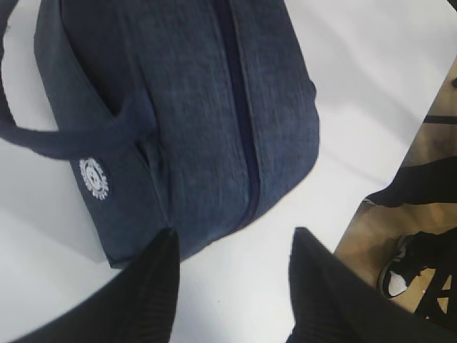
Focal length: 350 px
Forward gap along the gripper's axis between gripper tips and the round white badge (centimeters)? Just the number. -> 12.3
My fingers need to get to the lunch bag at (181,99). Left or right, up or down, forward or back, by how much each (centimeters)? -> left: 2.5, up: 3.9, forward: 6.7
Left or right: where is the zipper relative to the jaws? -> right
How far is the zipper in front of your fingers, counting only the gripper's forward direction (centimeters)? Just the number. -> 6.3
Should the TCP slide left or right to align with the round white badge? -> left
